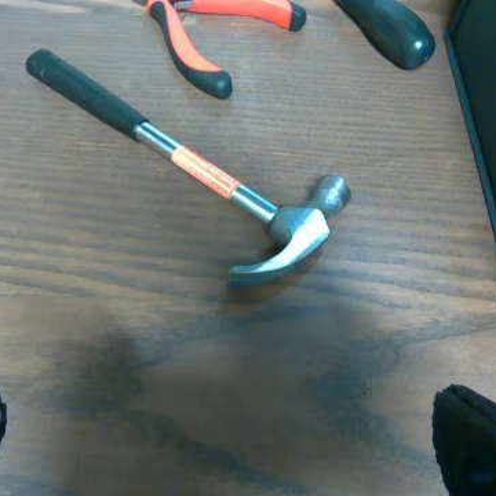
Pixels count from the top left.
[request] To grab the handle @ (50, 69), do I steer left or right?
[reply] Left
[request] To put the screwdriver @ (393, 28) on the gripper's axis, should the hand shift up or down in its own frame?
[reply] Up
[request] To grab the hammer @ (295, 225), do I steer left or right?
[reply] Right
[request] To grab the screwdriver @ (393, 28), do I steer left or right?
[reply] Right
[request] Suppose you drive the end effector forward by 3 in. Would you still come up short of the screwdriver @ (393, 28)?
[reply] Yes
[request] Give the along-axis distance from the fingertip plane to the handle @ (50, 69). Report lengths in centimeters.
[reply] About 18.0 cm
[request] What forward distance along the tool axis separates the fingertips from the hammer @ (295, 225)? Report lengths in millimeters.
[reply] About 97 mm
